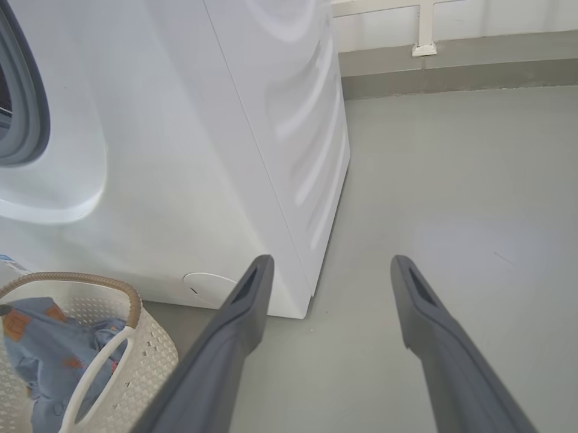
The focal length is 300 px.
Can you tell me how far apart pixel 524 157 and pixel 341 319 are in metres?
0.477

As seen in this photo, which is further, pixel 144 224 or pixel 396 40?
pixel 396 40

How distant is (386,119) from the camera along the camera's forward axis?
740 mm

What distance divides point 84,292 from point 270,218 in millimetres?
317

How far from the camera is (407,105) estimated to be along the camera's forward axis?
0.764 meters

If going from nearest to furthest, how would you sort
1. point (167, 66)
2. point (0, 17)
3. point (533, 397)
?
point (167, 66), point (0, 17), point (533, 397)

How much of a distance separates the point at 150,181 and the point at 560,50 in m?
0.976

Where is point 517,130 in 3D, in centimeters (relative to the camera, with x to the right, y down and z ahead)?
(49.2, -18.6, 58.3)

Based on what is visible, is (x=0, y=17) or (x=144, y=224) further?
(x=144, y=224)

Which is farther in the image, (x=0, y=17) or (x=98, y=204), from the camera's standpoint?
(x=98, y=204)

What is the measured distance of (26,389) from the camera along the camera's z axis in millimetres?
450

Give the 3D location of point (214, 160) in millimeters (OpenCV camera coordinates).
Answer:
(-53, -40, 220)

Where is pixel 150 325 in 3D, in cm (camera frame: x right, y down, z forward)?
(-16.5, 13.1, 37.3)

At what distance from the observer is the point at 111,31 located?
17.2 centimetres

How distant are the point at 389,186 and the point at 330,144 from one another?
167 millimetres

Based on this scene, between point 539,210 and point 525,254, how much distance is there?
3.97 inches

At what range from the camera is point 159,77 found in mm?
183

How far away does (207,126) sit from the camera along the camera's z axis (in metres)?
0.204

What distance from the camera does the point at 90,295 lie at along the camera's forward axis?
43.5cm

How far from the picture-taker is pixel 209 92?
0.204m

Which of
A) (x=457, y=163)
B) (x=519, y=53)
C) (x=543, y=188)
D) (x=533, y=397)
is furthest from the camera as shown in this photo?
(x=519, y=53)

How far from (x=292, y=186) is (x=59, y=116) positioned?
0.217 m

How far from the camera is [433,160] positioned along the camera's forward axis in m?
0.586
